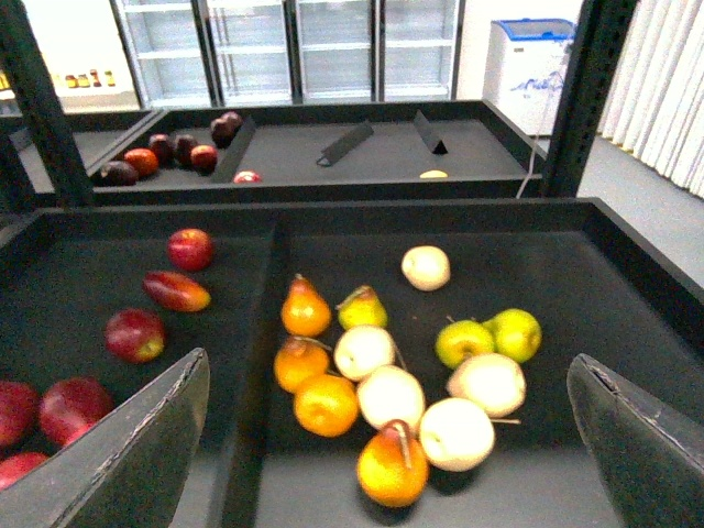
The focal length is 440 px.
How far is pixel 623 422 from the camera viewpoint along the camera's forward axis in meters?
0.081

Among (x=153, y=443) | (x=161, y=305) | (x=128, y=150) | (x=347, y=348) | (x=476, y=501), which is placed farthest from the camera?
(x=128, y=150)

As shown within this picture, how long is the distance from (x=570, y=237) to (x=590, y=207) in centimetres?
7.7

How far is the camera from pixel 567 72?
0.879m

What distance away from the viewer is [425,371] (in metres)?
0.633

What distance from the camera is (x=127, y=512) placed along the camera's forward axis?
7.0 cm

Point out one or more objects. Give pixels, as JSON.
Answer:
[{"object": "white chest freezer", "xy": [530, 56]}]

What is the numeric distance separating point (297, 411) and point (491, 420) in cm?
24.5

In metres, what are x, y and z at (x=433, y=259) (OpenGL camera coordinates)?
(0.144, 0.018, -0.777)

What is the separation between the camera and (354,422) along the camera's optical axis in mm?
560

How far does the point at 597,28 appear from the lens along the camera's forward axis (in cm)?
78.6

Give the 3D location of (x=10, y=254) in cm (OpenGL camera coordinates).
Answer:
(-66.7, 2.9, -84.6)

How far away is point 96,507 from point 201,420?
0.104 feet

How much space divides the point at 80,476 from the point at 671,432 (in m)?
0.093

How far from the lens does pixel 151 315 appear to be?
678mm

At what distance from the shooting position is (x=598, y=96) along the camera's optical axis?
34.25 inches

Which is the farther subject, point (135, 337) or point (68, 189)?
point (68, 189)

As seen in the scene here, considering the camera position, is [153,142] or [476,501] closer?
[476,501]
